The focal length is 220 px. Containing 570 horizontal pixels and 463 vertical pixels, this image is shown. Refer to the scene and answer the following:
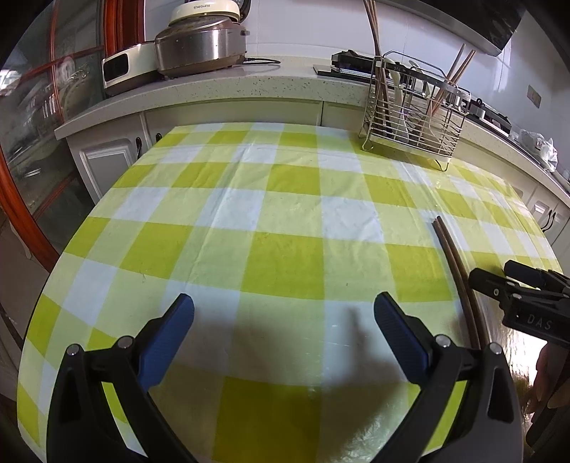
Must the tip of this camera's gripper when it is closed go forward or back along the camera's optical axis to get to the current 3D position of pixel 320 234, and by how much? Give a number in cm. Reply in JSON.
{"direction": "forward", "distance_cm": 5.3}

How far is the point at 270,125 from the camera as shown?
14.13 inches

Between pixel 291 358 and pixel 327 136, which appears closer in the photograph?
pixel 291 358

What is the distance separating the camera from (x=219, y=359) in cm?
11.2

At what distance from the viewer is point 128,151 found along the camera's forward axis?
16.85 inches

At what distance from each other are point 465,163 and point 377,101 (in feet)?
0.915

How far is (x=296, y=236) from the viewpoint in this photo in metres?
0.181

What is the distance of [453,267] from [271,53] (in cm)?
95.0

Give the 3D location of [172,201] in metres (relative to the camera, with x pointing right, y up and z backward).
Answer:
(-0.118, 0.034, -0.210)

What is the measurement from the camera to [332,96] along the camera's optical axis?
1.003 feet

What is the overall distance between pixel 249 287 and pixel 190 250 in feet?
0.199

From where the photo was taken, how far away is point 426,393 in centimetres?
4.2

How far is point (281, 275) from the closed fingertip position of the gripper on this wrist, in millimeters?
25

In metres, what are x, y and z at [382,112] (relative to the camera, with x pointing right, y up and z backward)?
(0.145, 0.180, -0.264)

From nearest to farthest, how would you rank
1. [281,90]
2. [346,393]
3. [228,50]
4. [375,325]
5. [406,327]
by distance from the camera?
1. [406,327]
2. [346,393]
3. [375,325]
4. [281,90]
5. [228,50]

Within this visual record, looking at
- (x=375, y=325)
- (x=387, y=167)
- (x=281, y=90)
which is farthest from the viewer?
(x=281, y=90)

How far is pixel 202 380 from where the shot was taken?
101mm

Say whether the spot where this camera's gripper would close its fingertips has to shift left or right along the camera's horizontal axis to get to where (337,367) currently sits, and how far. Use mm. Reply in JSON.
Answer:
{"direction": "right", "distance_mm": 32}

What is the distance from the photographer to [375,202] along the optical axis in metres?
0.219

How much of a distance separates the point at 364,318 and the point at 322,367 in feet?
0.143

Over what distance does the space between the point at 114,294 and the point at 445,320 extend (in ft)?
0.853

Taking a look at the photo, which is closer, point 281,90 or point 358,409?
point 358,409

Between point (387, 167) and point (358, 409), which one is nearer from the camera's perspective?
point (358, 409)

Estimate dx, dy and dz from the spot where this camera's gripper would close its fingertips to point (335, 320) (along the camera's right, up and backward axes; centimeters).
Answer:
(3.3, -2.1, -0.2)

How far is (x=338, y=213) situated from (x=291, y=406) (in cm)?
16.6

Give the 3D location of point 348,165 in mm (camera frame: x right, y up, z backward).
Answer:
(85, 90, -270)

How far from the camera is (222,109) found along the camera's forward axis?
35.5cm
